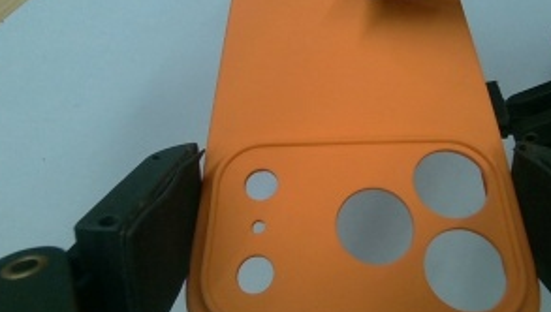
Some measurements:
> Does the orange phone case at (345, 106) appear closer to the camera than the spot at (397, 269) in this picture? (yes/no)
No
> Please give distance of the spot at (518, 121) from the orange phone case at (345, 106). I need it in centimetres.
About 7.6cm
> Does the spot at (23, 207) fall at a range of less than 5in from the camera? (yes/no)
No
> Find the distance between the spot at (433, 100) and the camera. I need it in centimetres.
About 9.9cm
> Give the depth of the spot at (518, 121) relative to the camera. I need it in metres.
About 0.137m
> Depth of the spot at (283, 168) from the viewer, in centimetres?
About 9.6cm
